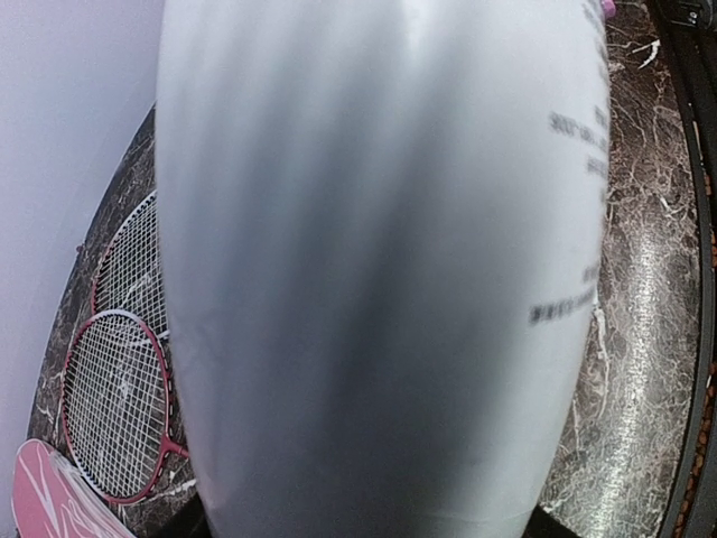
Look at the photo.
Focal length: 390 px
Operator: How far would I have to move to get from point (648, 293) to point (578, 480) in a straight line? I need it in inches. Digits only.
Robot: 4.8
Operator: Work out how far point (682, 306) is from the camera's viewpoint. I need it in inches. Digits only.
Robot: 6.9
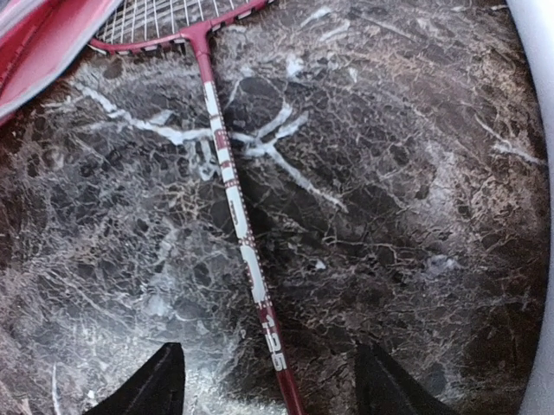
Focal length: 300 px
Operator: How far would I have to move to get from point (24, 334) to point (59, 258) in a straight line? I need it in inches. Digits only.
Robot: 2.6
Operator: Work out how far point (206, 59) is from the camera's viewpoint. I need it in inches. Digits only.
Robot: 5.5
